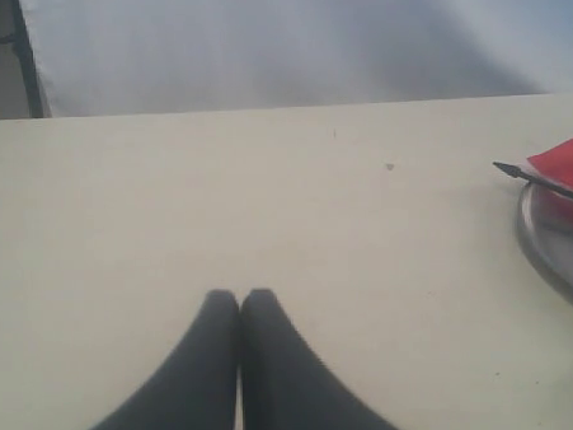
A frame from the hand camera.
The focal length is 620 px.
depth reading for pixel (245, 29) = 105.4 cm
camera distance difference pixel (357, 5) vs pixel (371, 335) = 65.6 cm
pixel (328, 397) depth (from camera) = 8.0 cm
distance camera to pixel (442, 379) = 38.8 cm
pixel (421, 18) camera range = 111.1 cm
